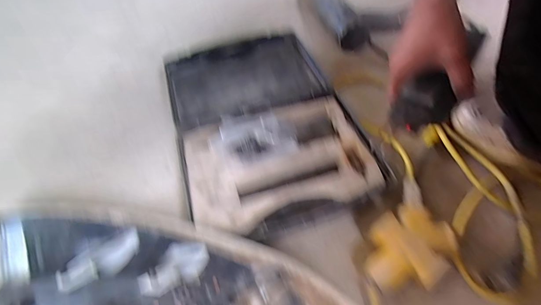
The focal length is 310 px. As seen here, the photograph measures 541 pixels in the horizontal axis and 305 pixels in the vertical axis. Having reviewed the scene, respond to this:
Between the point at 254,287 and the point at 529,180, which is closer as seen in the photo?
the point at 254,287

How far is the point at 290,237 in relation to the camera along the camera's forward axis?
0.42 m

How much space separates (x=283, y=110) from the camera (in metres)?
0.54

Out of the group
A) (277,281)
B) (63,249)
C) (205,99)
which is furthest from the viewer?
(205,99)

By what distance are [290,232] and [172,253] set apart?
0.15 meters

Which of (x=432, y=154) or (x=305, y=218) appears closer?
(x=305, y=218)

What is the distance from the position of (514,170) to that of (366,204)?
0.711 feet

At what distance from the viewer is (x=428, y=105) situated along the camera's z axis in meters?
0.36

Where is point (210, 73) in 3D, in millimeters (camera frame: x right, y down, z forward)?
(-125, -164, 651)

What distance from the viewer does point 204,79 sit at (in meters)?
0.64

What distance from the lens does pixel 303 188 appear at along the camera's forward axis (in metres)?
0.45

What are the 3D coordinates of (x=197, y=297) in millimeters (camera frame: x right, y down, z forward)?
(-87, 173, 375)

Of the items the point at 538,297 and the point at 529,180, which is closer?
the point at 538,297

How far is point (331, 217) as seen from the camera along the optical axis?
1.418 feet

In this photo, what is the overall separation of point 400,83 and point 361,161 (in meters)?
0.14

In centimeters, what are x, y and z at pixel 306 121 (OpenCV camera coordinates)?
(6.1, -5.2, 54.1)

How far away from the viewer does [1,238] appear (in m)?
0.42

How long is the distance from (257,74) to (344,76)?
0.18m

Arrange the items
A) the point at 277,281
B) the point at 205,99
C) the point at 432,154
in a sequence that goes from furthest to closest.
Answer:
the point at 205,99
the point at 432,154
the point at 277,281

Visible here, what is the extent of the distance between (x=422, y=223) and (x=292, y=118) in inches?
10.05

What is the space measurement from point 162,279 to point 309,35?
0.69 m

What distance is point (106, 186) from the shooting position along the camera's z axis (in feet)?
1.68

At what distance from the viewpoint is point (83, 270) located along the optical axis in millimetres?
401
